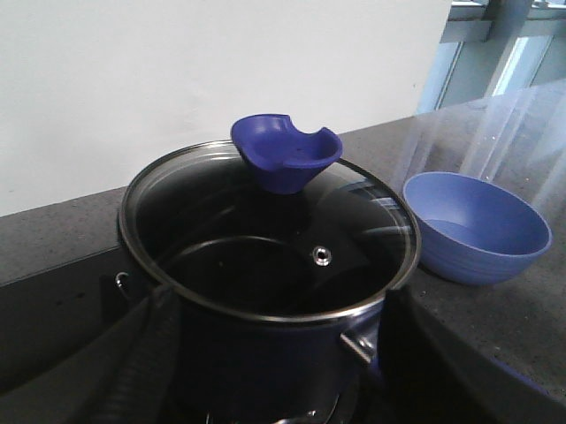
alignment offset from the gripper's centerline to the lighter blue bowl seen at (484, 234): 23cm right, then 15cm down
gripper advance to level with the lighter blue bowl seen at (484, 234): 35cm
